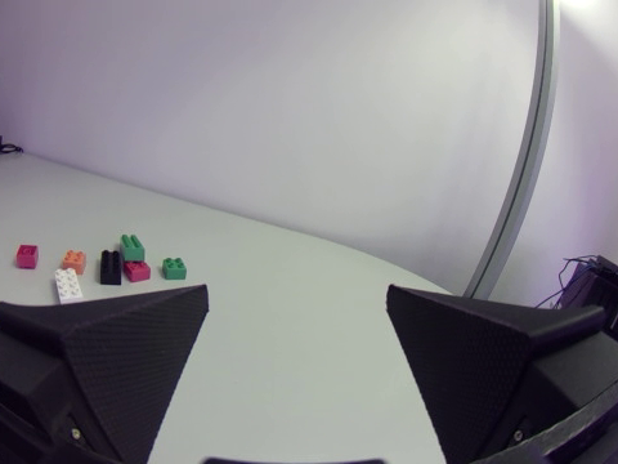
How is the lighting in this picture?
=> The scene is brightly lit, with a faint purple tint on the white background.
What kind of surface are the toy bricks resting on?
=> A plain, pale tabletop
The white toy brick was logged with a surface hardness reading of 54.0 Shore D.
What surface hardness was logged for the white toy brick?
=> 54.0 Shore D
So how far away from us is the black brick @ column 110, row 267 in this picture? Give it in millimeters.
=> 335 mm from the camera.
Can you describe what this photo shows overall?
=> Two dark gripper fingers reach into the lower part of the view, over a pale tabletop. A handful of colourful toy bricks sits on the left side of the table, and a plain white wall or panel rises behind it. A grey vertical post and some dark equipment with wires are at the right.
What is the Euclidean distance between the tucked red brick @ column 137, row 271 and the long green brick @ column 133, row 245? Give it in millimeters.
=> I'd say 46 mm.
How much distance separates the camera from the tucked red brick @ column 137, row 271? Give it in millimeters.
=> That's 356 mm.
